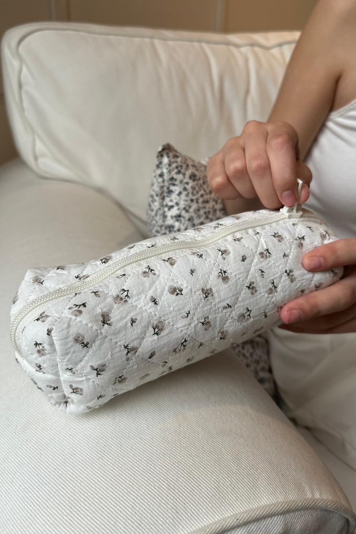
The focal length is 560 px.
camera range gap the point at x=302, y=360 over the zipper pull located at x=294, y=208:
5.7 inches
farther target (the point at x=349, y=180, the point at x=186, y=427):
the point at x=349, y=180
range to the quilted cosmetic pouch located at x=162, y=303:
12.6 inches
the point at x=235, y=242 range from camera:
13.9 inches
